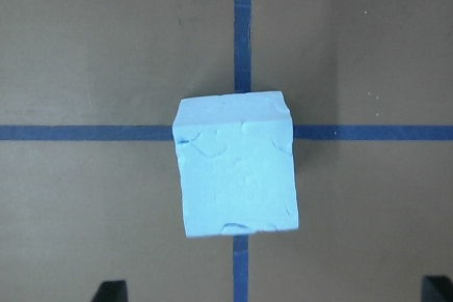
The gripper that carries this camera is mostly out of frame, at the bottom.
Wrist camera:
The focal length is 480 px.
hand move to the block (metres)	left by 0.01, up by 0.04, forward by 0.08
